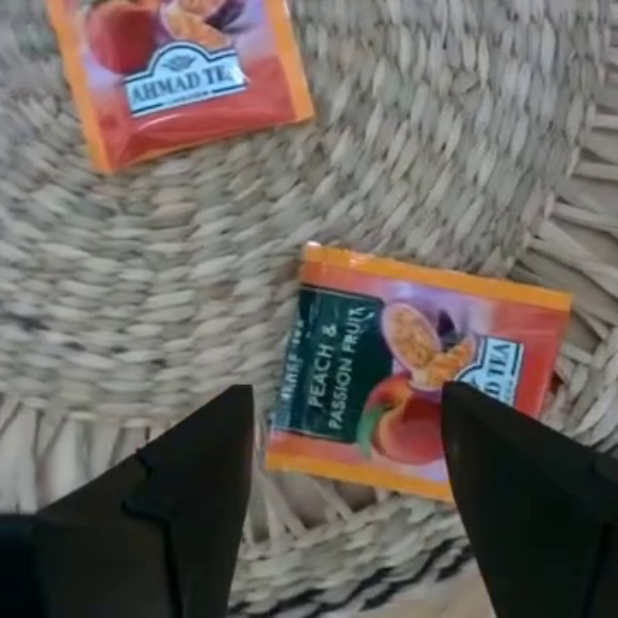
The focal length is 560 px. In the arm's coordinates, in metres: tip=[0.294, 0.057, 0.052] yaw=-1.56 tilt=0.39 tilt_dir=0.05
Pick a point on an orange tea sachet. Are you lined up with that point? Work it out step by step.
Orange tea sachet: at (405, 327)
Where the gripper would land: (339, 389)
Error right in the image ~ 0.019 m
Error up in the image ~ 0.018 m
Image right, in the arm's axes = (cos(yaw), sin(yaw)) = (cos(-1.56), sin(-1.56)) = (0.011, -1.000)
Image up, in the arm's axes = (-sin(yaw), cos(yaw)) = (1.000, 0.011)
Move = error right * image right + error up * image up = 0.019 * (0.011, -1.000) + 0.018 * (1.000, 0.011) = (0.018, -0.019) m
New position = tip + move = (0.294, 0.057) + (0.018, -0.019) = (0.312, 0.038) m
Distance to move = sqrt(0.018**2 + (-0.019)**2) = 0.026 m
Lined up (within 0.02 m)? 0.026 >= 0.02, so no
